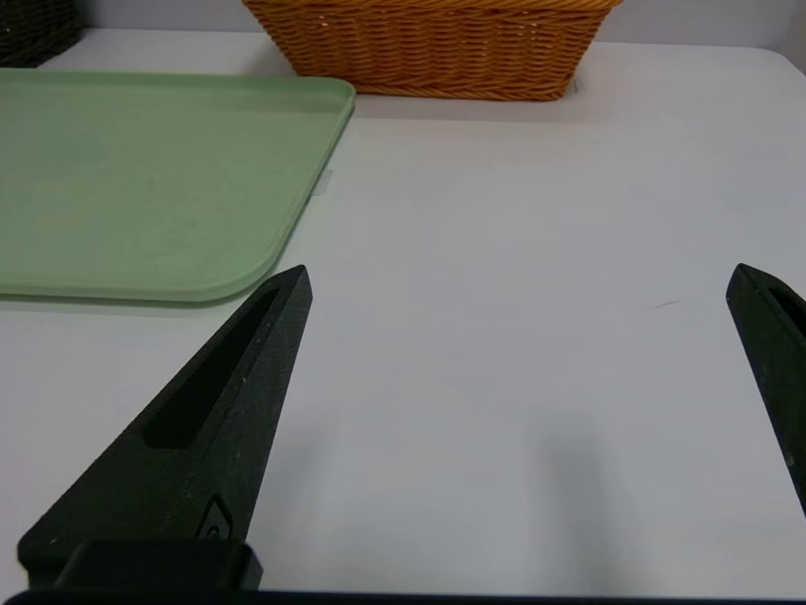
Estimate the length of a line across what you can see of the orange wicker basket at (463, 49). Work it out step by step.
Actual span ~ 24.0 cm
Edge pixels: (280, 49), (585, 49)
Span in pixels = 585 - 280 = 305 px
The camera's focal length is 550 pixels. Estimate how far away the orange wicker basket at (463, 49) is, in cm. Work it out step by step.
Depth = focal length * actual span / span in pixels = 550 * 24.0 / 305 = 43.3 cm
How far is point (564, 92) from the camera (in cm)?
46.8
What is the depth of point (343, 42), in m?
0.419
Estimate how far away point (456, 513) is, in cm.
18.8
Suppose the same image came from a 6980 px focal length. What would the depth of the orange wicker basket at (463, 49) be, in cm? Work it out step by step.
Depth = focal length * actual span / span in pixels = 6980 * 24.0 / 305 = 549.2 cm
